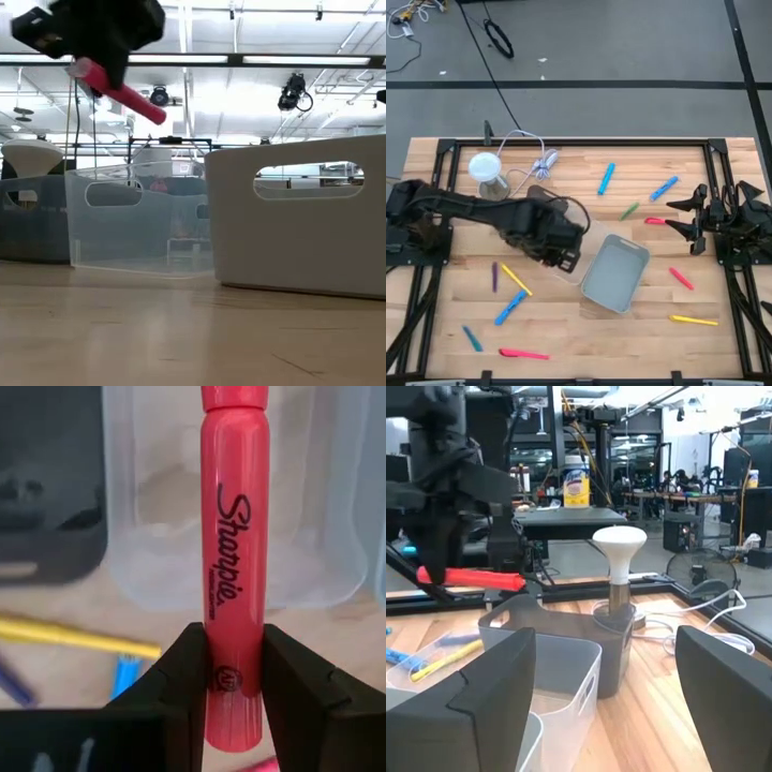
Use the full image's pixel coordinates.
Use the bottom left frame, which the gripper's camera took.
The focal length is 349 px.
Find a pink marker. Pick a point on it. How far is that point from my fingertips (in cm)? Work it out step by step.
Where the fingertips would meet: at (235, 643), depth: about 11.0 cm
Pink marker: at (232, 547), depth: about 8.6 cm
Forward = object depth - fingertip depth = 8.6 - 11.0 = -2.4 cm
Right of the fingertips: about -0.3 cm
Down from the fingertips: about -2.8 cm
Total distance = sqrt(forward^2 + right^2 + down^2) = sqrt((-2.4)^2 + (-0.3)^2 + (-2.8)^2) = 3.7 cm
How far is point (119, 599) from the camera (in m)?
0.261
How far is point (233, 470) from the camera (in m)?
0.082
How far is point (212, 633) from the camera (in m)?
0.094
